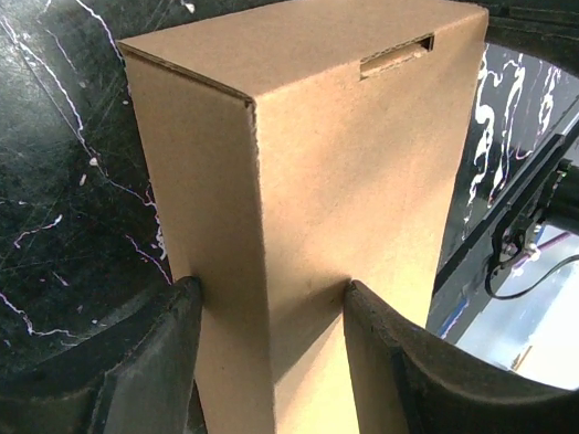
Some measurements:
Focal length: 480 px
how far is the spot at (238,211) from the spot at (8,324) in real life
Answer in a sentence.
The spot at (8,324) and the spot at (238,211) sit about 2.8 in from each other.
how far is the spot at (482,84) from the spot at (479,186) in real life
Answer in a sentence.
The spot at (479,186) and the spot at (482,84) sit about 3.5 in from each other.
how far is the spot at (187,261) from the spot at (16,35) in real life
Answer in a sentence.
The spot at (16,35) and the spot at (187,261) sit about 2.8 in from each other.
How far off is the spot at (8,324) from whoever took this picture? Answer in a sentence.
The distance from the camera to the spot at (8,324) is 4.8 in.
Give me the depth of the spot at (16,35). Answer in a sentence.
The camera depth at the spot at (16,35) is 3.9 in.
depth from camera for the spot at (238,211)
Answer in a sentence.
The spot at (238,211) appears at a camera distance of 4.2 in.
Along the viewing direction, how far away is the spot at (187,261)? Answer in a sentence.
Along the camera's viewing axis, the spot at (187,261) is 5.5 in out.
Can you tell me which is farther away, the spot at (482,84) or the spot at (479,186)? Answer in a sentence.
Looking at the spot at (482,84) and the spot at (479,186), the one further back is the spot at (479,186).
